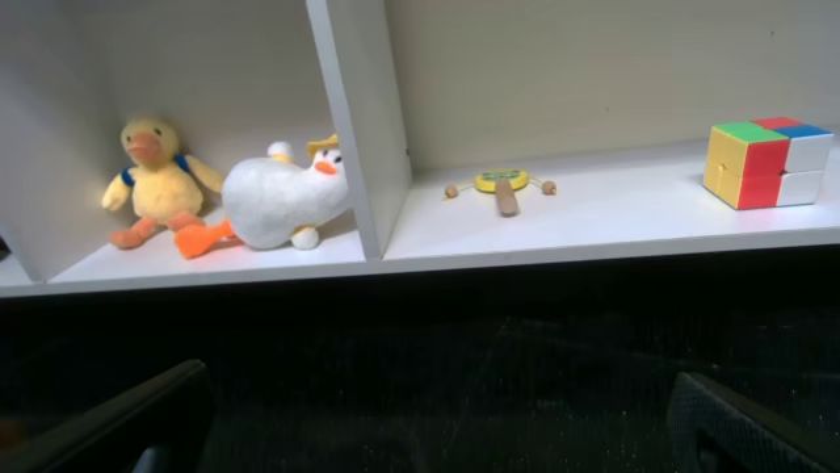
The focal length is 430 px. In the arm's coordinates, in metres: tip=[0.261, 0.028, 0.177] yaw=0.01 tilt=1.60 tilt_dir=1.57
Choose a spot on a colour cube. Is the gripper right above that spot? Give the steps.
Colour cube: at (768, 153)
Spot straight below the gripper: below the picture
Gap right in the picture ≈ 0.229 m
Gap up in the picture ≈ 0.213 m
Picture right, in the arm's axes = (cos(yaw), sin(yaw)) = (cos(0.01), sin(0.01)) = (1.000, 0.010)
Picture up, in the arm's axes = (-sin(yaw), cos(yaw)) = (-0.010, 1.000)
Move = gap right * picture right + gap up * picture up = 0.229 * (1.000, 0.010) + 0.213 * (-0.010, 1.000) = (0.227, 0.215) m
Target = tip + move = (0.261, 0.028) + (0.227, 0.215) = (0.488, 0.243) m
Length of the move = sqrt(0.227^2 + 0.215^2) = 0.313 m
Lined up (within 0.02 m)? 0.313 >= 0.02, so no
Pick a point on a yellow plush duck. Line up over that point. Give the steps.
Yellow plush duck: at (167, 195)
Spot straight below the gripper: below the picture
Gap right in the picture ≈ -0.269 m
Gap up in the picture ≈ 0.328 m
Picture right, in the arm's axes = (cos(yaw), sin(yaw)) = (cos(0.01), sin(0.01)) = (1.000, 0.010)
Picture up, in the arm's axes = (-sin(yaw), cos(yaw)) = (-0.010, 1.000)
Move = gap right * picture right + gap up * picture up = -0.269 * (1.000, 0.010) + 0.328 * (-0.010, 1.000) = (-0.272, 0.325) m
Target = tip + move = (0.261, 0.028) + (-0.272, 0.325) = (-0.011, 0.353) m
Length of the move = sqrt((-0.272)^2 + 0.325^2) = 0.424 m
Lined up before moving (within 0.02 m)? 0.424 >= 0.02, so no
